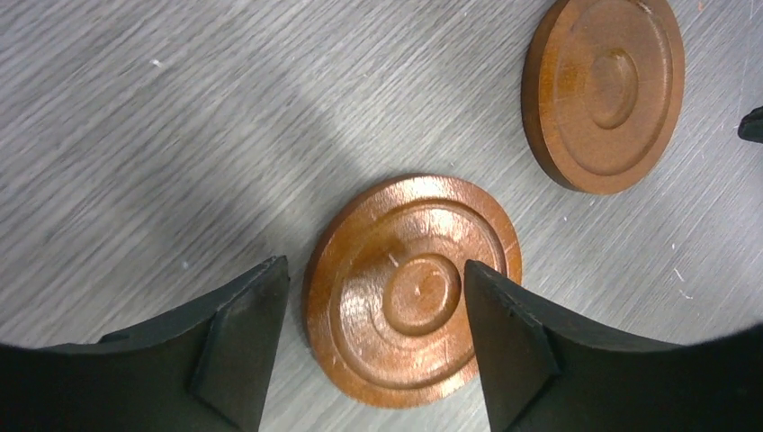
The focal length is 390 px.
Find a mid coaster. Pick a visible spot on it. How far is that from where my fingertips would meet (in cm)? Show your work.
Where the fingertips would meet: at (375, 265), depth: about 14.9 cm
Mid coaster: at (422, 224), depth: about 16.9 cm
Ahead = object depth - fingertip depth = 16.9 - 14.9 = 2.0 cm
Right of the fingertips: about 2.0 cm
Down from the fingertips: about -1.5 cm
Total distance = sqrt(ahead^2 + right^2 + down^2) = sqrt(2.0^2 + 2.0^2 + (-1.5)^2) = 3.2 cm
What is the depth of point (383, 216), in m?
0.161
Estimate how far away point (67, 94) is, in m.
0.119
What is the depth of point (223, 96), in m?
0.136
